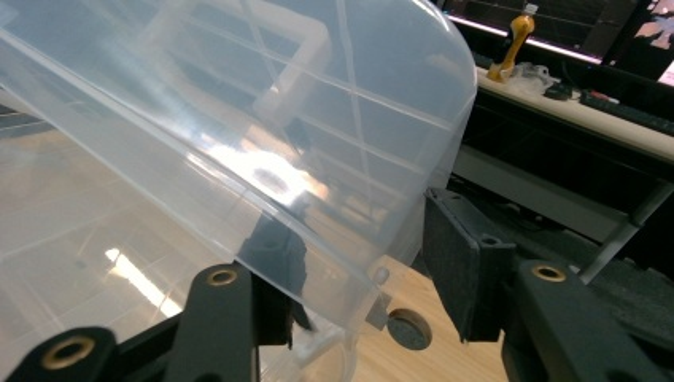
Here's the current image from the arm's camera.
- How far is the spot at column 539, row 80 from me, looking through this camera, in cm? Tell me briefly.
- Close to 104.4 cm.
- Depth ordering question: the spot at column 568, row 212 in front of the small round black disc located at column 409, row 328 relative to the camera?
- No
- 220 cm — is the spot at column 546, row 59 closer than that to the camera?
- Yes
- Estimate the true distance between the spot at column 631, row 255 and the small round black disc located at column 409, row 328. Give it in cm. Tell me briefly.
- Estimated: 197.1 cm.
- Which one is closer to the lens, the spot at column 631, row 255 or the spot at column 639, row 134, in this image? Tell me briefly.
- Should be the spot at column 639, row 134.
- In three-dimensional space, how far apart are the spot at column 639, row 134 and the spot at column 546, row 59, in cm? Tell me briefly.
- 45.1 cm
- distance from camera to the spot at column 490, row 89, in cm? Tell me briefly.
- Depth: 94.9 cm.
